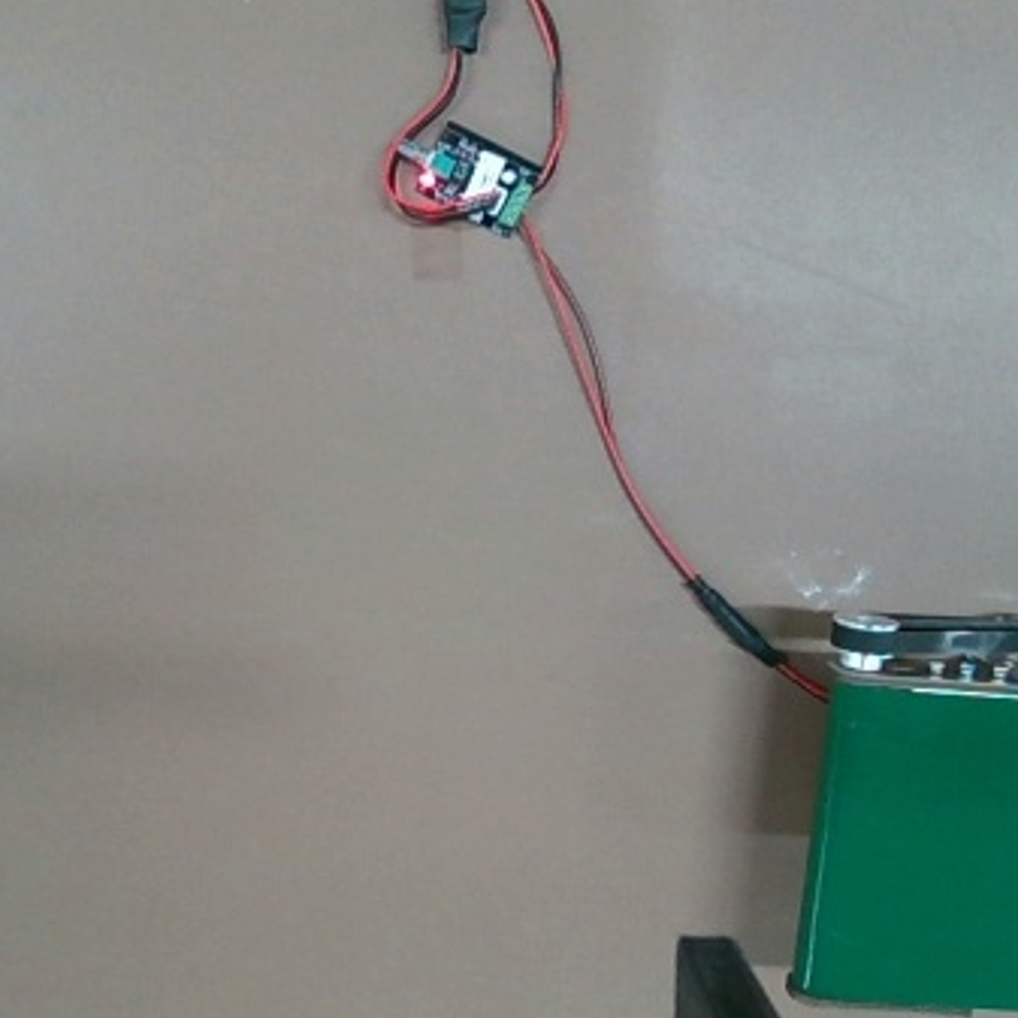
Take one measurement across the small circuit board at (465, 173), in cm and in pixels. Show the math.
True span ≈ 4.8 cm
Opposite edges: (431, 157), (526, 202)
Span in the image = √((526 − 431)² + (202 − 157)²) = 105 px
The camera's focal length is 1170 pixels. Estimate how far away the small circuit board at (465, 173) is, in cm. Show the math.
Distance from the camera = focal length × true span / span in the image = 1170 × 4.8 / 105 = 53.5 cm
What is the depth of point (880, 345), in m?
0.555
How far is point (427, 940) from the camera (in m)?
0.604
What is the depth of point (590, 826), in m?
0.594
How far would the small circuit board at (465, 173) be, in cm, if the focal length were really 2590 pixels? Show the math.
Distance from the camera = focal length × true span / span in the image = 2590 × 4.8 / 105 = 118.4 cm
